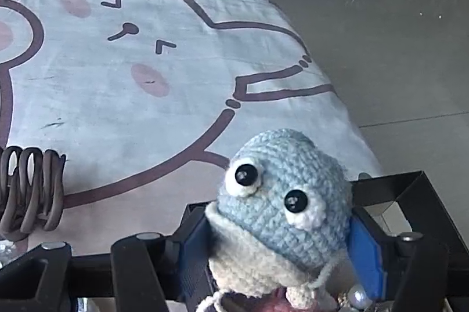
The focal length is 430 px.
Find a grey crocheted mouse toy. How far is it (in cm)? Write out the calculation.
Location: (279, 216)
Edge pixels: (210, 230), (345, 244)
Size in pixels = sqrt((345 - 210)^2 + (244 - 230)^2) = 136 px
Physical size: about 4.3 cm
Distance from the camera = focal length * physical size / size in pixels = 430 * 4.3 / 136 = 13.6 cm
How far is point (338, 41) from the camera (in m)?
0.89
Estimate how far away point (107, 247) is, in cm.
27.8
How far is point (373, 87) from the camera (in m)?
0.83
